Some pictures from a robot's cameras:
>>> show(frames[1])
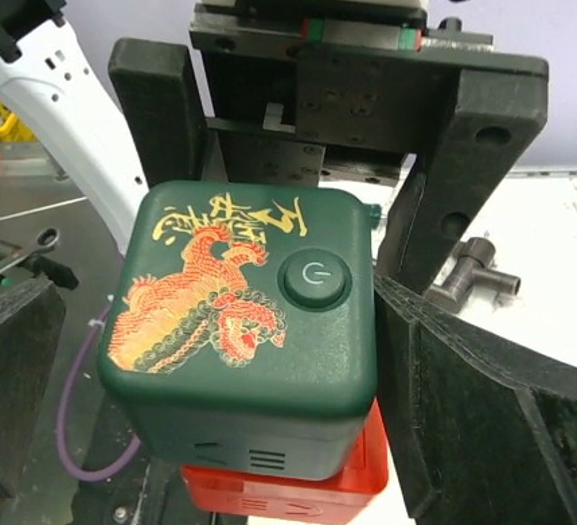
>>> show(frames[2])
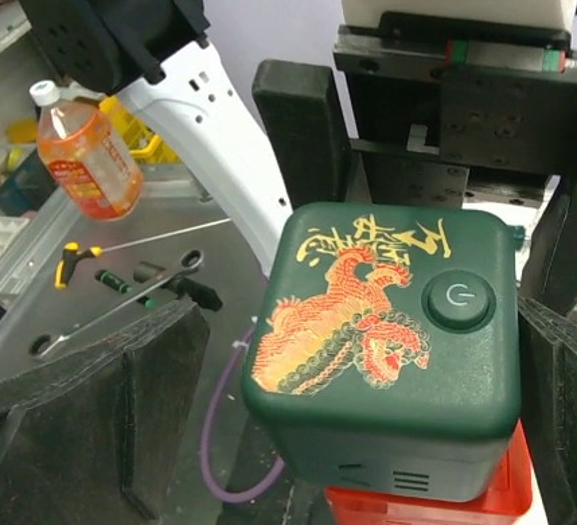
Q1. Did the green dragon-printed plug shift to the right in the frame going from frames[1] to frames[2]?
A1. Yes

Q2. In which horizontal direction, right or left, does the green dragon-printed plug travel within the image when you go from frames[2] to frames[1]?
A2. Left

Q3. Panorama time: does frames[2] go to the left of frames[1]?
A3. Yes

